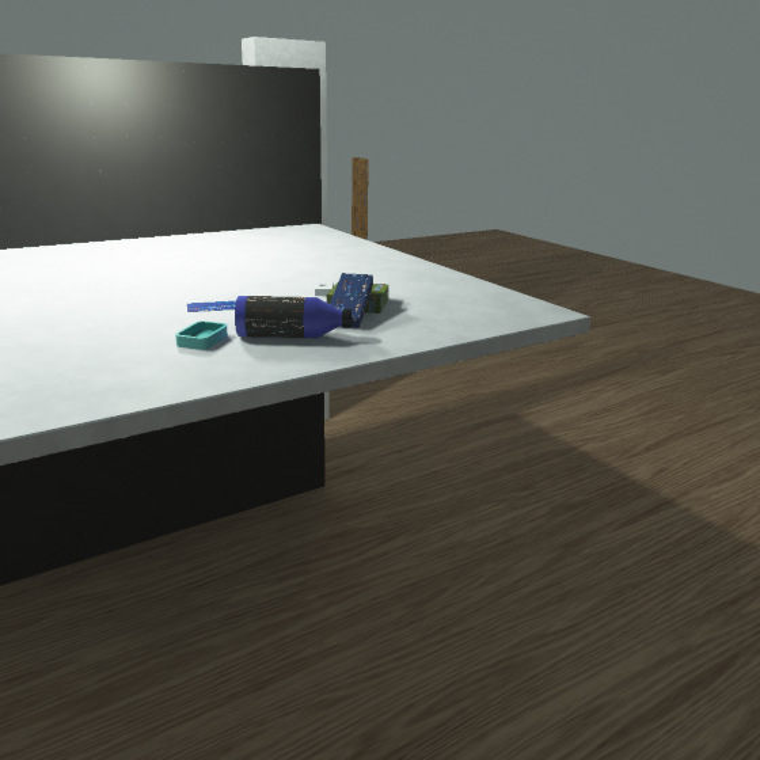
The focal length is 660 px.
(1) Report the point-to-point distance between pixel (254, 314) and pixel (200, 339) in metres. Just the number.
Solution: 0.09
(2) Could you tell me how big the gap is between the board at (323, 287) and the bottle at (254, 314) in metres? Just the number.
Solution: 0.20
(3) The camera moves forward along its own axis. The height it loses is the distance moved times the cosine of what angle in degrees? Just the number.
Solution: 67
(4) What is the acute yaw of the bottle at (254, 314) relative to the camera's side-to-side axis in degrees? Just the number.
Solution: 0
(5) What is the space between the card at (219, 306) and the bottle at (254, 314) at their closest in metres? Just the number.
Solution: 0.11
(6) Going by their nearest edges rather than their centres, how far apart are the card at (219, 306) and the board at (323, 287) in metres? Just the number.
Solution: 0.15
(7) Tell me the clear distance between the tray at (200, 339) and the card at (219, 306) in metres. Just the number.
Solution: 0.11
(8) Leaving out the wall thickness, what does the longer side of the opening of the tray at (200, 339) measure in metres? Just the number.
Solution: 0.07
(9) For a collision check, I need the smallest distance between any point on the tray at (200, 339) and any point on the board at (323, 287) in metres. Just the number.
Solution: 0.26
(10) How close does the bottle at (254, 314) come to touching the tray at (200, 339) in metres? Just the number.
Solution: 0.02
